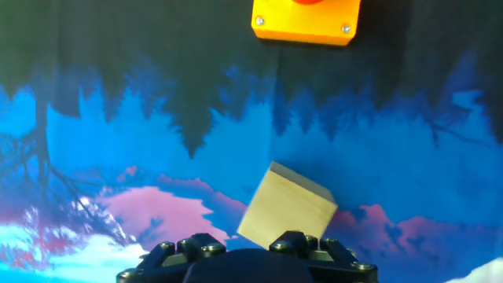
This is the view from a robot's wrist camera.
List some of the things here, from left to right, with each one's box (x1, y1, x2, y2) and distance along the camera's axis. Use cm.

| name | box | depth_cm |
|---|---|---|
| wooden block | [238, 162, 337, 248] | 28.2 |
| yellow emergency stop box | [252, 0, 360, 46] | 26.2 |

